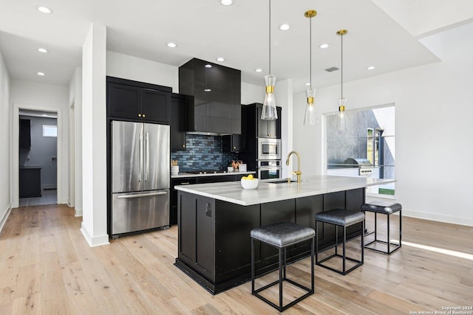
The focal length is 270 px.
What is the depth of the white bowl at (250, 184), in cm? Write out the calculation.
Edges: (240, 184), (258, 183)
Physical size ≈ 17.8 cm
Apparent size = sqrt((258 - 240)^2 + (184 - 183)^2) = 18 px
Distance from the camera = focal length * physical size / apparent size = 270 * 17.8 / 18 = 267.0 cm
